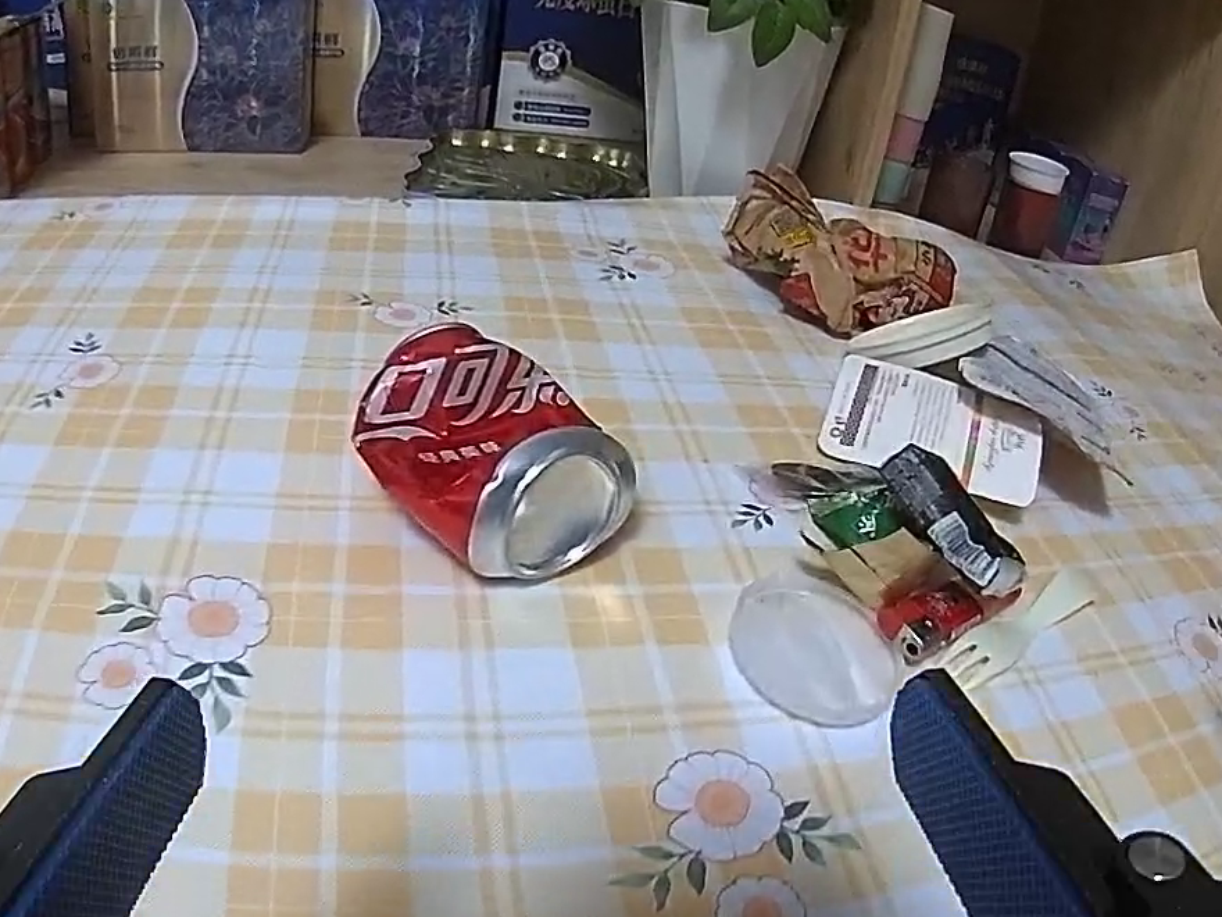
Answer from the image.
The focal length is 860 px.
What's the minimum gripper opening that fits around the crushed red can at pixel (465, 430)? -> ~10.5 cm
Estimate the camera's range to the crushed red can at pixel (465, 430). -> ~29.6 cm
